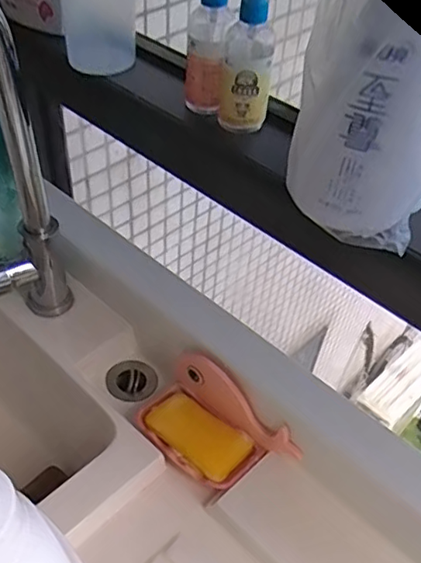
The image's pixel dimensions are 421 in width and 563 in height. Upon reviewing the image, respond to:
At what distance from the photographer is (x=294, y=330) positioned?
251.7 centimetres

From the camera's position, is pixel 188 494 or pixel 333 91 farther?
pixel 188 494

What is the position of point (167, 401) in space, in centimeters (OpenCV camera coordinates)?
(-4.6, 13.0, 60.9)

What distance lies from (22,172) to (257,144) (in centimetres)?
23.2

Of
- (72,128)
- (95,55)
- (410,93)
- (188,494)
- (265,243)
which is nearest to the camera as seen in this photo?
(410,93)

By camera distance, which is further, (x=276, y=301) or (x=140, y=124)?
(x=276, y=301)

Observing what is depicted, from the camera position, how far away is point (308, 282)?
7.418ft

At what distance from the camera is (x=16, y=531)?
0.258 metres

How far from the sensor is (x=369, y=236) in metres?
0.436

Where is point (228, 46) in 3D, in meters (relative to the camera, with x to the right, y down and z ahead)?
(0.014, -0.202, 0.517)

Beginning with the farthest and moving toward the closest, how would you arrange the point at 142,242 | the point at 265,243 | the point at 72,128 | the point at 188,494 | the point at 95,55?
the point at 265,243, the point at 142,242, the point at 72,128, the point at 95,55, the point at 188,494

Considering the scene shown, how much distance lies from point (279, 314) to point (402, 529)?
1644 millimetres

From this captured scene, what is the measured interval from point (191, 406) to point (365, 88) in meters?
0.355

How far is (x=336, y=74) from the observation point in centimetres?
37.7

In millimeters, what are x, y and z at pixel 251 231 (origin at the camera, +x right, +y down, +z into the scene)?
(114, -138, 1655)

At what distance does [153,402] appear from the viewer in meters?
0.611

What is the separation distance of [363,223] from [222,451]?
0.267 m

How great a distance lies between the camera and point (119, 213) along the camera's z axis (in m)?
1.202

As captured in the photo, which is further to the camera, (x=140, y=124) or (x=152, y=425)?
(x=140, y=124)

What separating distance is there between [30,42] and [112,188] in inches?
16.11

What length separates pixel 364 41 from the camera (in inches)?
14.20

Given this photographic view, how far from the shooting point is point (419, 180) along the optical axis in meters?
0.420

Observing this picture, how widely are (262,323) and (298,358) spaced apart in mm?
704
